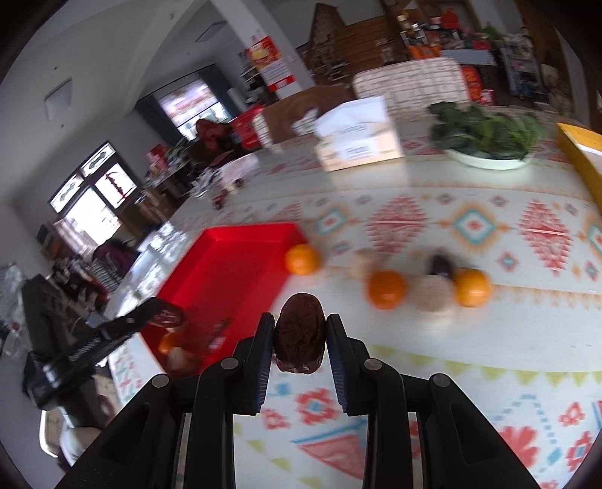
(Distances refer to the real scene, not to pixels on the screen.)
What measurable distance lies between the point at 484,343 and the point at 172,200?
15.769ft

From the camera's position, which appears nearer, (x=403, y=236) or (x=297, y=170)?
(x=403, y=236)

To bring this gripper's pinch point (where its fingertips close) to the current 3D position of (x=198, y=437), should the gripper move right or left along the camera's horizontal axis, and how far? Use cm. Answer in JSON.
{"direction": "left", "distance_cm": 2.8}

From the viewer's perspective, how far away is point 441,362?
134mm

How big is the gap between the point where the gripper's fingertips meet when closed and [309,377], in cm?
8.3

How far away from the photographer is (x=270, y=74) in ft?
6.564

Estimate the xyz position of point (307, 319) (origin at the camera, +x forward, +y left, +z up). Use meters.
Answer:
(0.114, -0.005, -0.030)

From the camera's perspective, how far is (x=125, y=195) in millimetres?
3859

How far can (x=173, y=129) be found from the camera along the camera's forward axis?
4.562 meters

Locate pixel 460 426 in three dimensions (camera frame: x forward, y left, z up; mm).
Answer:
(43, -50, -51)

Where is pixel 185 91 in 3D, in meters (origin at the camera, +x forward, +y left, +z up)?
(4.559, 3.086, 4.639)

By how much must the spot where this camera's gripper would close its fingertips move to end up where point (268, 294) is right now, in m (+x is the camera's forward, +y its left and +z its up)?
(0.120, 0.033, -0.002)

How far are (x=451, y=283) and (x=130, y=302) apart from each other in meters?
0.625

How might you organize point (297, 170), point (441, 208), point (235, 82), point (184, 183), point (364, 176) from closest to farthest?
point (441, 208)
point (364, 176)
point (297, 170)
point (184, 183)
point (235, 82)

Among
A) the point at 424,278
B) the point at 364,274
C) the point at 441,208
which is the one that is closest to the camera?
the point at 424,278

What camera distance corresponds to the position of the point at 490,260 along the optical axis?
0.518ft

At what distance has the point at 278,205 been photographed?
41.4 cm

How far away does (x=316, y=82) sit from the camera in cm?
243.4

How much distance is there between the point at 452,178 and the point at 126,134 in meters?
6.039

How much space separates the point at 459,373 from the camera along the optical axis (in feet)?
0.397

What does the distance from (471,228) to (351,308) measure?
152mm

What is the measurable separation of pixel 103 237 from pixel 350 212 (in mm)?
5189

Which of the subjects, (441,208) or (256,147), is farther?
(256,147)

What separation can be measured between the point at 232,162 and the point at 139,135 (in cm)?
519.2

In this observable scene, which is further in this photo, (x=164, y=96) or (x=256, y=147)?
(x=164, y=96)

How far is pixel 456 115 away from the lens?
239 millimetres

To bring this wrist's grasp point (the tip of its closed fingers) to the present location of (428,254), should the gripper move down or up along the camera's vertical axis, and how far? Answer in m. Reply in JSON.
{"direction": "up", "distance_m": 0.042}
